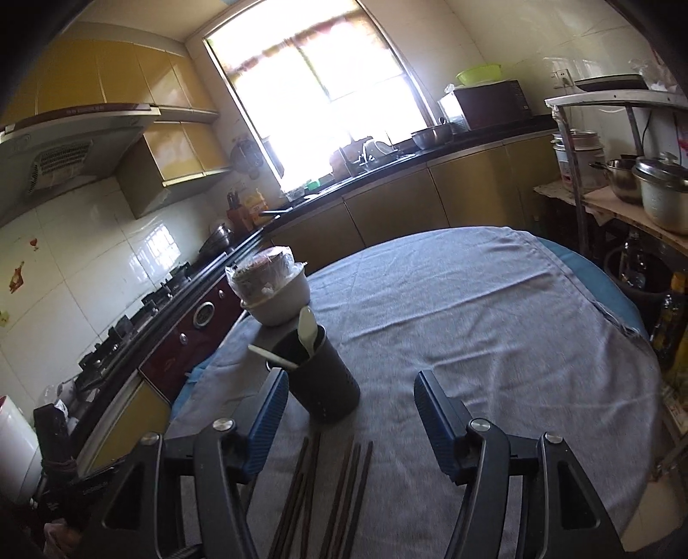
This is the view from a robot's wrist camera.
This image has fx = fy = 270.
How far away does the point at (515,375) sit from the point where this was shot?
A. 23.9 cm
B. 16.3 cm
A

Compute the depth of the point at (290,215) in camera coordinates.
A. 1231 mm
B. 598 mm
A

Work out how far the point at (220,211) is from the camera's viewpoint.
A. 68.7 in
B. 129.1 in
A

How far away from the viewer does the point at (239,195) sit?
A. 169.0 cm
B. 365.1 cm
A

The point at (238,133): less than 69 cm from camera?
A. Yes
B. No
B

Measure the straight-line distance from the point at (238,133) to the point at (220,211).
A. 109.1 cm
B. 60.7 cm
B

